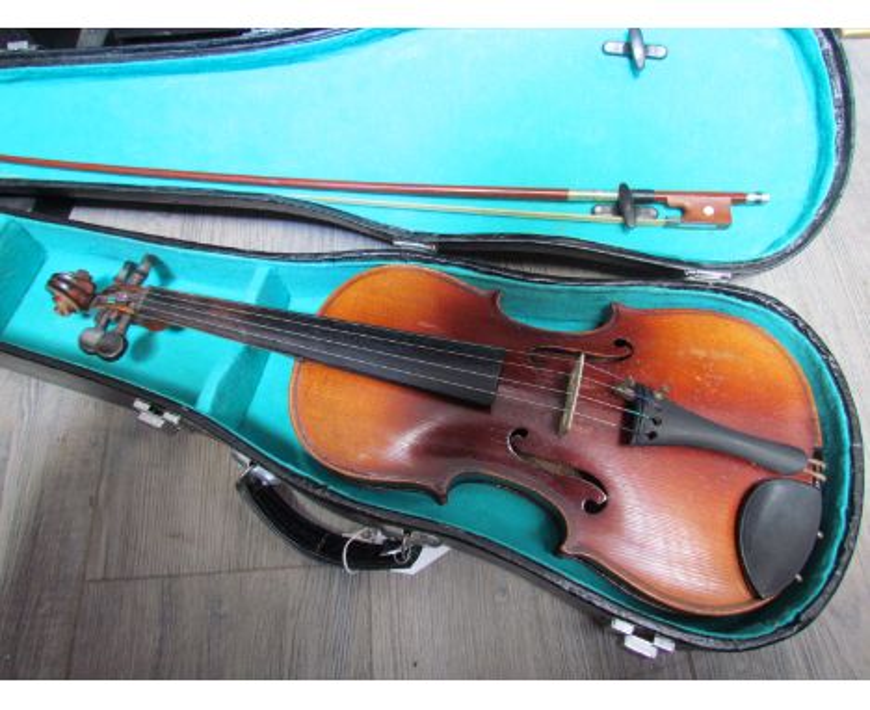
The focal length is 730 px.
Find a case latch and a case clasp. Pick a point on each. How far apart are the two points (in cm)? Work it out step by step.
Case latch: pixel (642, 642), depth ~ 51.6 cm
Case clasp: pixel (636, 49), depth ~ 62.6 cm
Gap in the image plane ~ 46.5 cm
Depth gap = 62.6 - 51.6 = 11.0 cm
Straight-line distance = sqrt(gap in the image plane**2 + depth gap**2) = sqrt(46.5**2 + 11.0**2) = 47.8 cm
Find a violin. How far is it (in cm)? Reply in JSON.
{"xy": [540, 417], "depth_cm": 54.0}
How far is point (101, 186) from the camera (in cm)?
67.2
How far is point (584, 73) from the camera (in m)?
0.654
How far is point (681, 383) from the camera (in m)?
0.537
